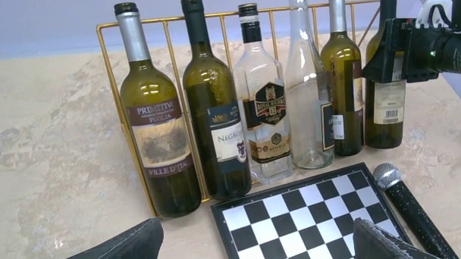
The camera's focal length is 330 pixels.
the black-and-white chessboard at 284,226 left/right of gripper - Right
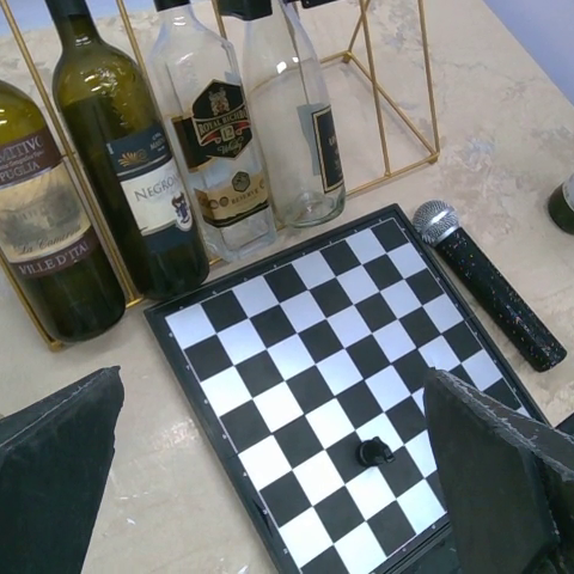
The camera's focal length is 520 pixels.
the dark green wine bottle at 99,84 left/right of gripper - Left
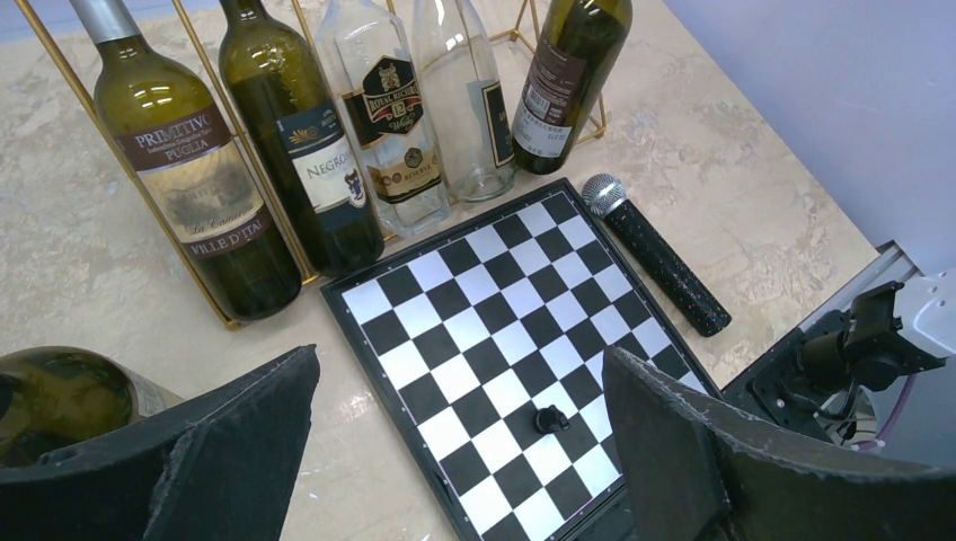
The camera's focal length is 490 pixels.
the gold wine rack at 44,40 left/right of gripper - Left
